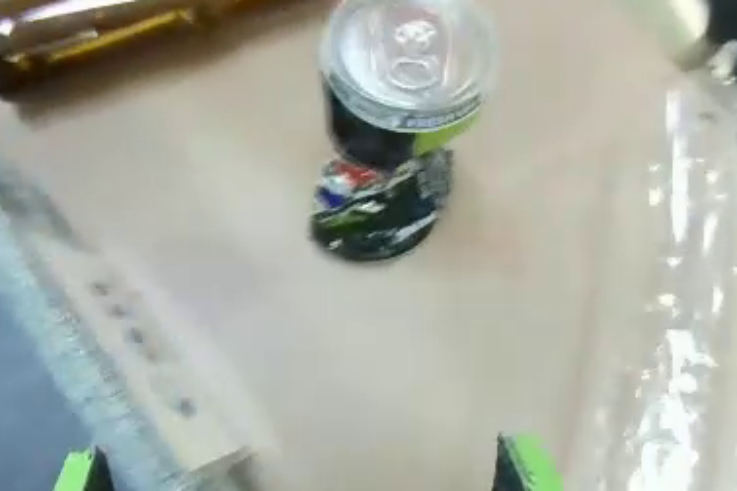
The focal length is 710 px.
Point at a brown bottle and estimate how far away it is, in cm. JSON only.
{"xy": [119, 8], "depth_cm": 30.9}
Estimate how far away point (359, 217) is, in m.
0.295
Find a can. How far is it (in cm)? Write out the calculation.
Position in the image: (406, 43)
Endpoints: (328, 116), (472, 124)
Size in the image = sqrt((472 - 328)^2 + (124 - 116)^2) = 144 px
Physical size: about 4.6 cm
Distance from the camera = focal length * physical size / size in the image = 710 * 4.6 / 144 = 22.7 cm
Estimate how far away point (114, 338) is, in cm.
25.6
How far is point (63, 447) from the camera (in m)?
0.293
